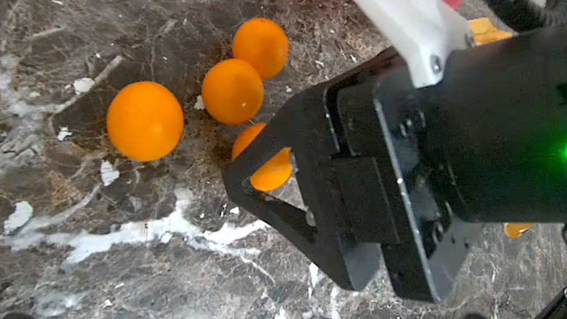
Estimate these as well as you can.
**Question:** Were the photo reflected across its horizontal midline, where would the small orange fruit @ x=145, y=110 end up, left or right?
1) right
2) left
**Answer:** 2

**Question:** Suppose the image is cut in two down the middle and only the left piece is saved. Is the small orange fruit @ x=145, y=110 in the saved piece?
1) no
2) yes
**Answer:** 2

